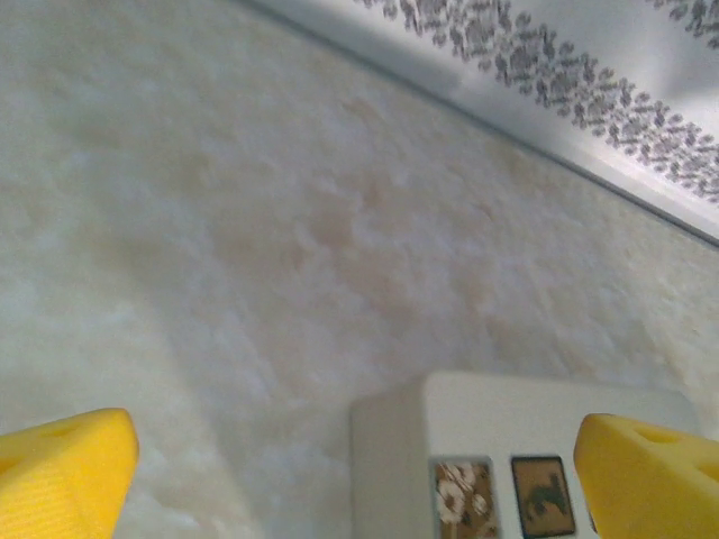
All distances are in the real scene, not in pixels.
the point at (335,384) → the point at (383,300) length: 3.1 inches.
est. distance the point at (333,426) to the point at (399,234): 6.7 inches.
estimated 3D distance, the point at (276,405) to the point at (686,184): 25.1 inches.
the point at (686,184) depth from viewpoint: 23.7 inches.
